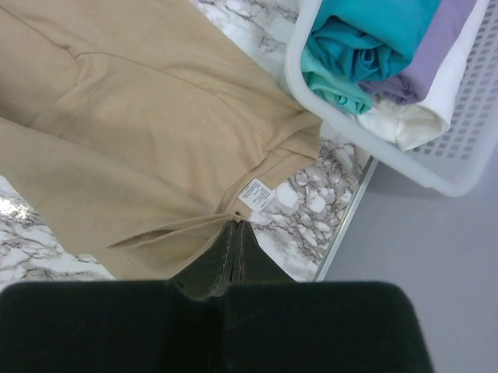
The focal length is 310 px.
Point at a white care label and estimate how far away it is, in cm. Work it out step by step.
Pixel: (257, 194)
Edge pixels: (246, 186), (267, 204)
Size in pixels = √((267 - 246)² + (204 - 186)²) = 28 px
True size ≈ 3.1 cm
Distance from the camera = focal length · true size / size in pixels = 310 · 3.1 / 28 = 34.3 cm
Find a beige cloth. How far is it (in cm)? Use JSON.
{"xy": [141, 120], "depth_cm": 29.7}
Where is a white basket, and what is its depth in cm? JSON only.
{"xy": [448, 165], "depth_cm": 35.2}
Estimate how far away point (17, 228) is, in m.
0.28
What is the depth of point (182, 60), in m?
0.30
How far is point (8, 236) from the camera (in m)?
0.28
